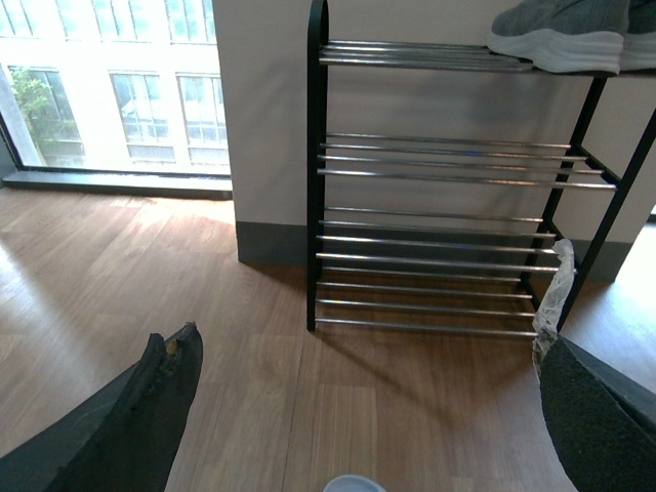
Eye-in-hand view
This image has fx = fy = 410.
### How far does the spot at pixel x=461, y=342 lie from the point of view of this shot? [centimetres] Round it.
80 cm.

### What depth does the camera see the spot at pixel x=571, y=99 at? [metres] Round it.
0.74 m.

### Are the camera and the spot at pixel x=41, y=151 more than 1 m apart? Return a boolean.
True

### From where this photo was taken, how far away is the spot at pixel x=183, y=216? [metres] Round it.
1.24 m.

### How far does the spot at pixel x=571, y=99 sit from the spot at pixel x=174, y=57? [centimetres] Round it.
113 cm.

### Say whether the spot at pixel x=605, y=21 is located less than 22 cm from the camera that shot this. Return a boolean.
False

